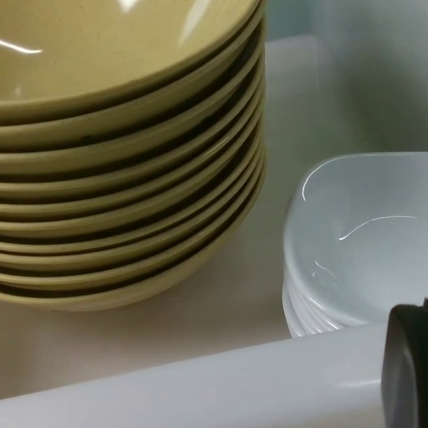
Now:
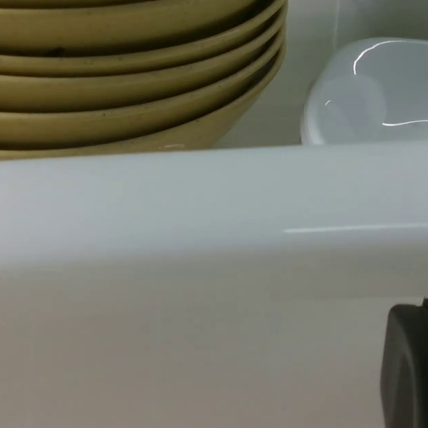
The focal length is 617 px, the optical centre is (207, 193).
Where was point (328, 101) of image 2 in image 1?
[300, 221]
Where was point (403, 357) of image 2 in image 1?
on the gripper
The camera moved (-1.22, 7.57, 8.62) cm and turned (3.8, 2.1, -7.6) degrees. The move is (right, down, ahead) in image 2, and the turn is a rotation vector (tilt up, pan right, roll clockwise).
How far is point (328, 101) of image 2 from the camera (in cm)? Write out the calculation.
Match in image 1: (300, 221)
Lens distortion: small
With the camera's turn undone = (300, 221) rotated by (-3.8, -2.1, 7.6) degrees = (270, 272)
Disparity in y = 272 - 101 = 171 px
Pixels from centre = 272 - 193 = 79 px
Depth = (focal length * move down - pixels from centre * move ahead) / disparity = (617 * 7.57 - 79 * 8.62) / 171 = (4670.69 - 680.98) / 171 = 3989.71 / 171 = 23.3 cm
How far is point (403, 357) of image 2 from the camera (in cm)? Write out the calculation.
Match in image 1: it moves with the camera, so can't triangulate
Depth: about 9.6 cm
